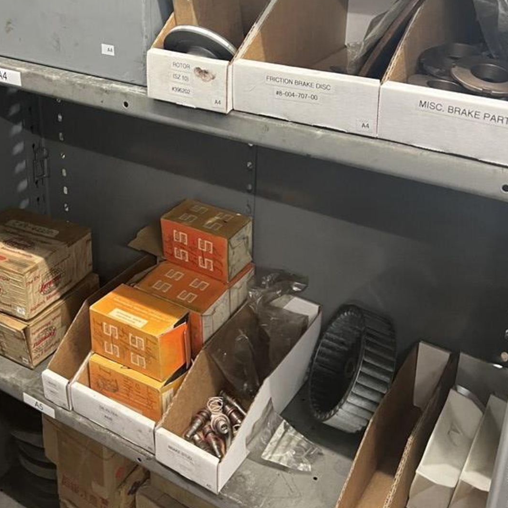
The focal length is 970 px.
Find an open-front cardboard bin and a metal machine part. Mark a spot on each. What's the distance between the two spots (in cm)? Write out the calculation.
Open-front cardboard bin: pixel (385, 454), depth ~ 156.3 cm
Metal machine part: pixel (352, 369), depth ~ 166.5 cm
Difference across the image ~ 11.8 cm
Depth difference = 166.5 - 156.3 = 10.2 cm
Straight-line distance = sqrt(difference across the image**2 + depth difference**2) = sqrt(11.8**2 + 10.2**2) = 15.6 cm
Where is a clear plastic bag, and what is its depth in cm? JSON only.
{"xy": [262, 335], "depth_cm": 171.6}
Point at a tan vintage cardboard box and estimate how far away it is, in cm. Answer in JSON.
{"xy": [17, 331], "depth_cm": 173.6}
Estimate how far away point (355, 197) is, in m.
1.627
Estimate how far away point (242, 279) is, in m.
1.702
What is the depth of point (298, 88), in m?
1.251
